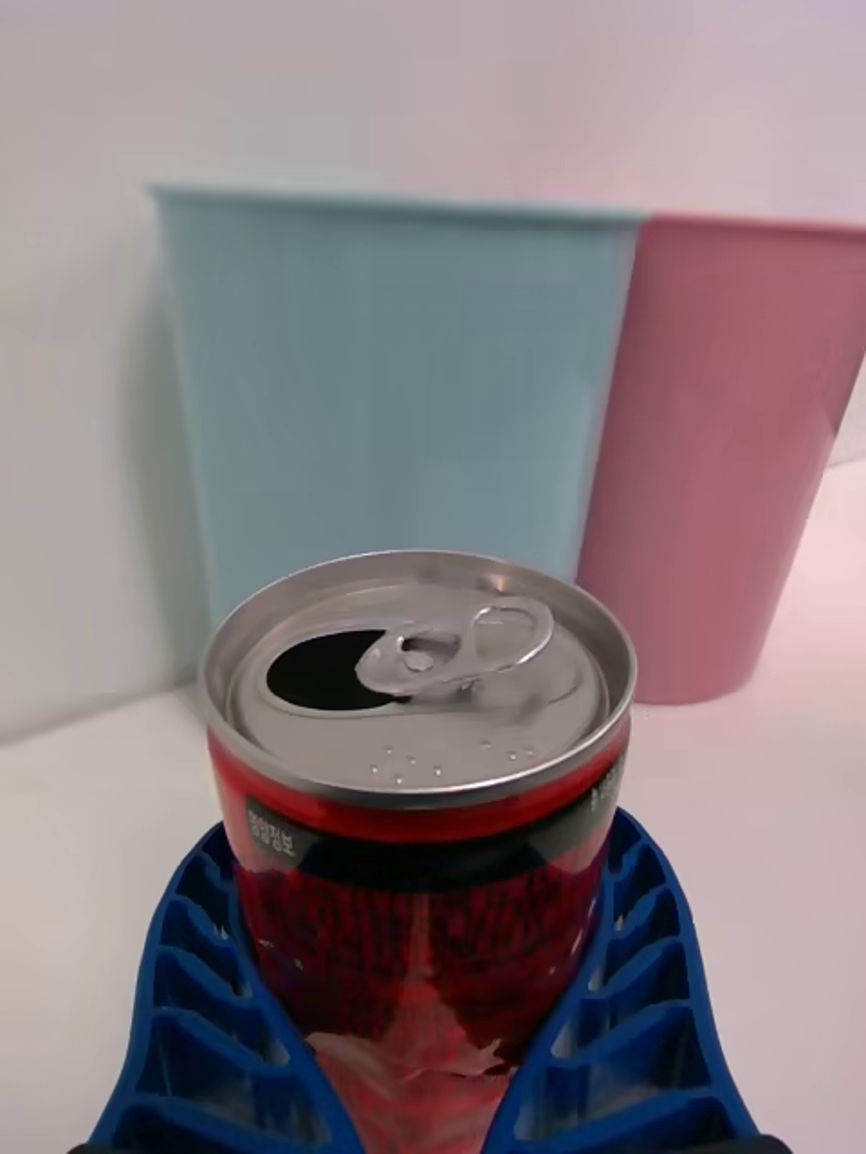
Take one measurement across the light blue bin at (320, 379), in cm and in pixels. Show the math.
Physical size ~ 13.9 cm
Edges: (184, 404), (612, 356)
Size in pixels = sqrt((612 - 184)**2 + (404 - 356)**2) = 431 px
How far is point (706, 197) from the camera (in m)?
0.437
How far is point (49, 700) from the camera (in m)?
0.322
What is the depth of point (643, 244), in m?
0.269
